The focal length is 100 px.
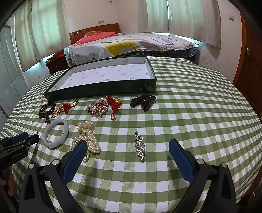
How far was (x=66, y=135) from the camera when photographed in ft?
0.507

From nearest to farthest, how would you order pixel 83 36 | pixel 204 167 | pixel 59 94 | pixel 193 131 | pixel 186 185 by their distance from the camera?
pixel 204 167
pixel 186 185
pixel 193 131
pixel 59 94
pixel 83 36

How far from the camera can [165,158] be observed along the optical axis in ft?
0.391

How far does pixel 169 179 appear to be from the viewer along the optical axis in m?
0.096

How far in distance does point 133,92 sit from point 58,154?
0.203 metres

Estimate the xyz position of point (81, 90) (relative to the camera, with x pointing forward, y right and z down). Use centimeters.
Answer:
(22.4, -11.9, -4.0)

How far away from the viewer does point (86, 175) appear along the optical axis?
10.5 centimetres

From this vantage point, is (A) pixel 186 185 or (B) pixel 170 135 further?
(B) pixel 170 135

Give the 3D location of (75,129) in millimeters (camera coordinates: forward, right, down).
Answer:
(168, -105, 42)

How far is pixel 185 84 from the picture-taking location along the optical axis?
0.255 m

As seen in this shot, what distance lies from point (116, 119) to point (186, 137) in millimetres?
125

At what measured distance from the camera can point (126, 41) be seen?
1.897ft

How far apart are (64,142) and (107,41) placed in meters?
0.881

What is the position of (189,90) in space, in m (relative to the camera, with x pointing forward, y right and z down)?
(0.234, 0.156, -0.045)

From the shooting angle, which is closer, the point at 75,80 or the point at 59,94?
the point at 59,94

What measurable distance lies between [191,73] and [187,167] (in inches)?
14.08

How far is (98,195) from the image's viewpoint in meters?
0.084

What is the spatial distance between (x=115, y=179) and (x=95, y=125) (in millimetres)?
102

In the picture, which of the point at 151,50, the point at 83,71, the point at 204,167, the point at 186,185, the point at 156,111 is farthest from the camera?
the point at 151,50

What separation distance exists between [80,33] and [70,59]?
73.1 centimetres

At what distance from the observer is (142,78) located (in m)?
0.283

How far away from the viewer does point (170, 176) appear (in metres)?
0.099

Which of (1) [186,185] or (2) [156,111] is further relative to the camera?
(2) [156,111]
